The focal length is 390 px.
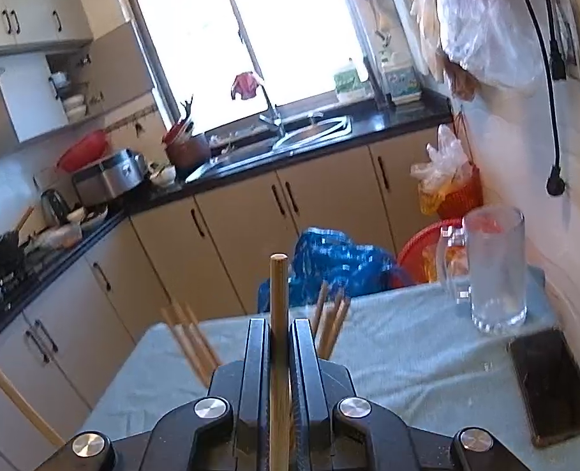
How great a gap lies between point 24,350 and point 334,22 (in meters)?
1.978

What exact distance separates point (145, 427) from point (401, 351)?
1.232ft

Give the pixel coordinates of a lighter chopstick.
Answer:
(278, 420)

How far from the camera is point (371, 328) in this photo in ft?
1.838

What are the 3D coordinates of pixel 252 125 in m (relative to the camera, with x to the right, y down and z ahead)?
(-0.198, -0.597, 2.064)

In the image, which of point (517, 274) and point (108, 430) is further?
point (108, 430)

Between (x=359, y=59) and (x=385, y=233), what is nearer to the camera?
(x=385, y=233)

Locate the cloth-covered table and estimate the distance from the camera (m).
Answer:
(408, 362), 0.473 m

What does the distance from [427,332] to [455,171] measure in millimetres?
786

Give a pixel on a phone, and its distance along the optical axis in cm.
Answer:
(554, 385), 33.8 cm

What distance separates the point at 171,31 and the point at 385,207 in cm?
152.3

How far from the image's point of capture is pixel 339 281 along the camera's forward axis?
0.818 metres

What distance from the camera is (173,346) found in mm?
669

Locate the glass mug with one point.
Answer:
[494, 273]

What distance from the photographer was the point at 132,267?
1637 mm

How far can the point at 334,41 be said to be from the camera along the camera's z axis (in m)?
1.833

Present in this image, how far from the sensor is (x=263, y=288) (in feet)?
3.106

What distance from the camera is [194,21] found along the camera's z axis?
1.886m

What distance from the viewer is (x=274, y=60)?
6.282 ft

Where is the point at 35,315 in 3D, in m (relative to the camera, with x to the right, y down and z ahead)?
(-0.824, 0.266, 1.062)

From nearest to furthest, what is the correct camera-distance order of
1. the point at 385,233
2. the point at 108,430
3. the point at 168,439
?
the point at 168,439 < the point at 108,430 < the point at 385,233
